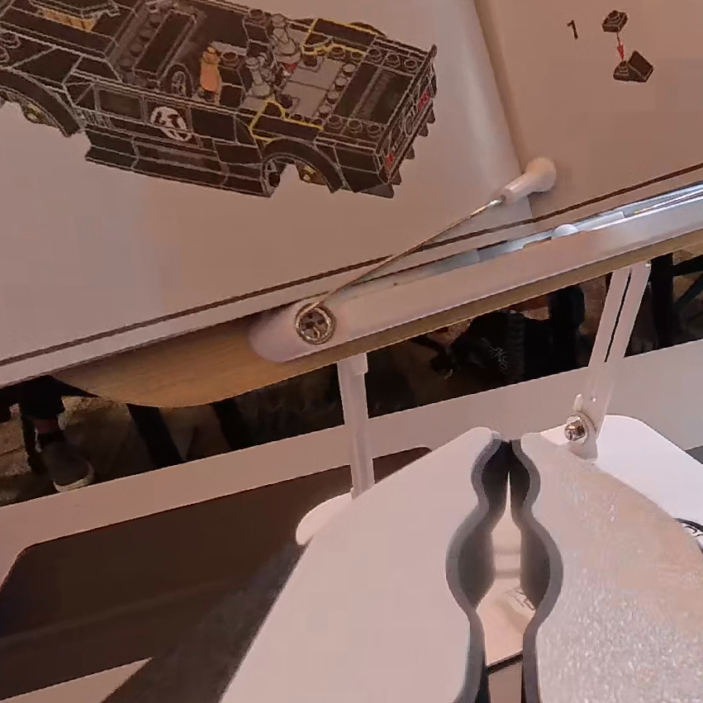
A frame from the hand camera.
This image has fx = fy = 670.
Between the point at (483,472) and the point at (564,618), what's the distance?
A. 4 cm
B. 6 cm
A. 4 cm
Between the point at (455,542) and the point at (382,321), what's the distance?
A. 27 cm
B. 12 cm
B. 12 cm
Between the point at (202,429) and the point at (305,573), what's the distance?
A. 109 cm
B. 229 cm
B. 229 cm
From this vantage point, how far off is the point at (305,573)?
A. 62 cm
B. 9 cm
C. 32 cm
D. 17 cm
B. 9 cm
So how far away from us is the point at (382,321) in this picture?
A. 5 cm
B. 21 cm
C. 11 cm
B. 21 cm
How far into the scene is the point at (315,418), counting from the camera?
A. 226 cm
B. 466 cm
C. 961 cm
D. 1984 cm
A. 226 cm
